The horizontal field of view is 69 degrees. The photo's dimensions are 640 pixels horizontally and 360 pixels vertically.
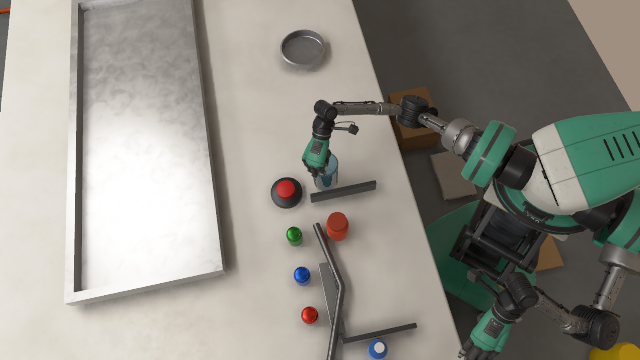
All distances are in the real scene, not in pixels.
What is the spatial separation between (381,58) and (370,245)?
5.409ft

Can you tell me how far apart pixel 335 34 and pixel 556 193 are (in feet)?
4.014

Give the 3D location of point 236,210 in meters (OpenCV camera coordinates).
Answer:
(-0.303, 0.111, 1.689)

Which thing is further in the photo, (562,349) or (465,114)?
(465,114)

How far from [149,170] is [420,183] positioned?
1.439m

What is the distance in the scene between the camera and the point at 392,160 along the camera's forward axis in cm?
174.1

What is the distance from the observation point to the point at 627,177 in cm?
104.3

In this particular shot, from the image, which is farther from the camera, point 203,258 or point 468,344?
point 203,258

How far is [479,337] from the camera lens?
110.4 cm

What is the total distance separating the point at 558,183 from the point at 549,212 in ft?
0.872

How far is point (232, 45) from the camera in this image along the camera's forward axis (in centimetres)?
200.5

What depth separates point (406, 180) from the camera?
170.5 cm

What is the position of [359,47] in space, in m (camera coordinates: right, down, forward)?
(0.167, -0.560, 1.967)

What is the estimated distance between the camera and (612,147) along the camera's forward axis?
1063 mm

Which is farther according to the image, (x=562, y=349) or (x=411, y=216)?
(x=562, y=349)

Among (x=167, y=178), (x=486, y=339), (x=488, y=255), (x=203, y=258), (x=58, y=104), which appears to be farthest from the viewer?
(x=488, y=255)

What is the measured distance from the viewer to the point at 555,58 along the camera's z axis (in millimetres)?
2850

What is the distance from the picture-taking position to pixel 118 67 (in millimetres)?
1954

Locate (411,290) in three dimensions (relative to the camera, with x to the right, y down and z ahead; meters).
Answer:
(0.303, 0.366, 1.541)

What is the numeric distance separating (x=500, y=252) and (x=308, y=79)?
0.994 metres

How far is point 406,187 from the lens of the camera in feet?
5.556

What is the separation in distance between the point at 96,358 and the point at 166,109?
3.062 feet

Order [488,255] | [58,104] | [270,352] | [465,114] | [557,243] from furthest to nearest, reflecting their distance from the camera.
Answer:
1. [465,114]
2. [557,243]
3. [488,255]
4. [58,104]
5. [270,352]
